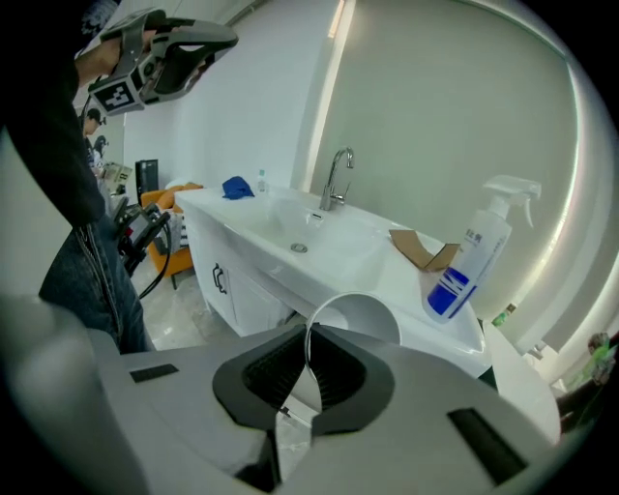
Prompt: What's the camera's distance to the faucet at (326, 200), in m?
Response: Its depth is about 0.590 metres.

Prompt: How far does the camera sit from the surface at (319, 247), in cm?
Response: The camera is 57.9 centimetres from the surface at (319, 247).

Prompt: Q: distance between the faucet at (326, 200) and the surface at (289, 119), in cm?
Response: ~50.6 centimetres

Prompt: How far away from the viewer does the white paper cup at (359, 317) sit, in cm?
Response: Estimated at 12.3 centimetres.

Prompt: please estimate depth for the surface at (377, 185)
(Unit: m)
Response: 0.654 metres from the camera.

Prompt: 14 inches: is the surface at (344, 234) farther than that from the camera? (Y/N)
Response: Y

